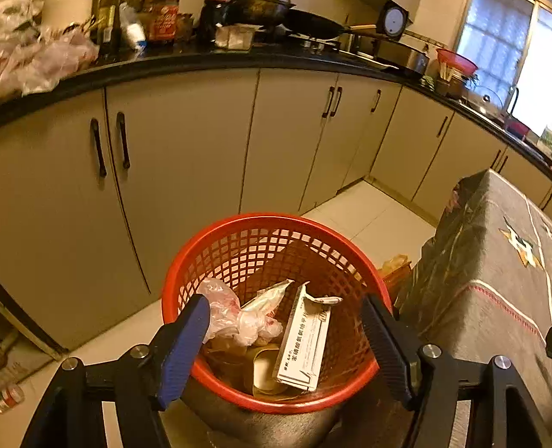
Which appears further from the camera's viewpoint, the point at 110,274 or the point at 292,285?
the point at 110,274

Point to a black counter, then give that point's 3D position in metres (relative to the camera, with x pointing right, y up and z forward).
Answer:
(202, 58), at (-0.159, 0.354, 0.467)

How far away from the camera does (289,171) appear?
1.01 m

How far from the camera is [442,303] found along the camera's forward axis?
218 mm

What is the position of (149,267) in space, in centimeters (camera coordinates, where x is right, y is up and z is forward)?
(-39.0, -13.2, 73.4)

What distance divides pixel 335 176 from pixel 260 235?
3.741 ft

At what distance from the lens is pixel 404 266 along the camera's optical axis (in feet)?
3.33

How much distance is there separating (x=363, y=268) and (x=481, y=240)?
15.2 cm

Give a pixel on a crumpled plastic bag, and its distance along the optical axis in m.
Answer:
(236, 317), 0.240 m

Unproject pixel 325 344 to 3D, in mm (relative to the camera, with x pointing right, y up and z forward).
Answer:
(53, -132, 261)

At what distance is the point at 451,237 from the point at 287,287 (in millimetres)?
311

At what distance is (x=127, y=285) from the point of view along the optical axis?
2.281 feet

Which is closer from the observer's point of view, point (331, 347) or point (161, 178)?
point (331, 347)

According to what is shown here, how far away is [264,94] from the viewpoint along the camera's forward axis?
26.18 inches

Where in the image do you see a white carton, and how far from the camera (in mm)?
(304, 346), 254 mm

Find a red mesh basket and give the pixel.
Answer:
(270, 235)

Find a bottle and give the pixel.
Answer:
[6,397]

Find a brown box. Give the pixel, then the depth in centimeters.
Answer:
(394, 270), 100.5 centimeters

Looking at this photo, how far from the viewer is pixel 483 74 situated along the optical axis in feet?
4.28

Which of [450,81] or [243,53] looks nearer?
[243,53]

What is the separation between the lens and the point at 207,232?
0.26m

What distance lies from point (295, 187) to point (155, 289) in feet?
2.29

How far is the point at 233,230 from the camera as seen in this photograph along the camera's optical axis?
0.28 meters
